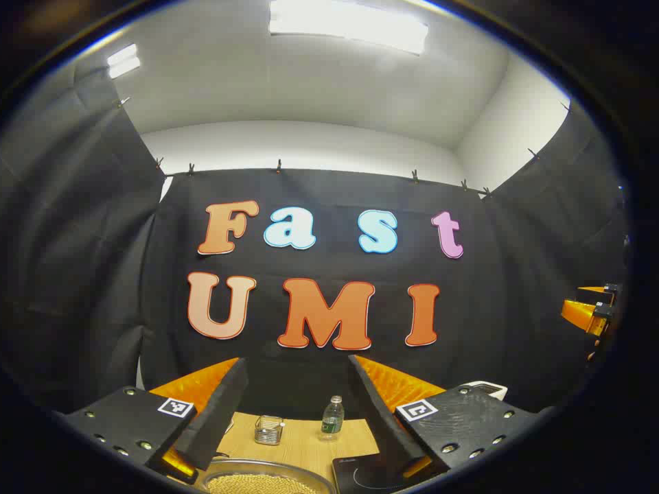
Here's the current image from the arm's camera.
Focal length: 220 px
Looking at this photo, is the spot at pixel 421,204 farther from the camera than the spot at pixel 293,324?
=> yes
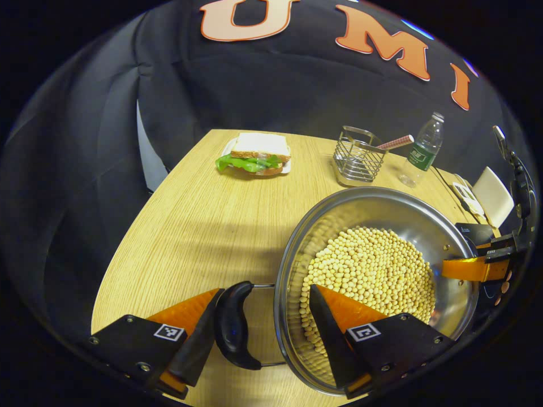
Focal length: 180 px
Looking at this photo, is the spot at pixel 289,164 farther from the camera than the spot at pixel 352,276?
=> yes
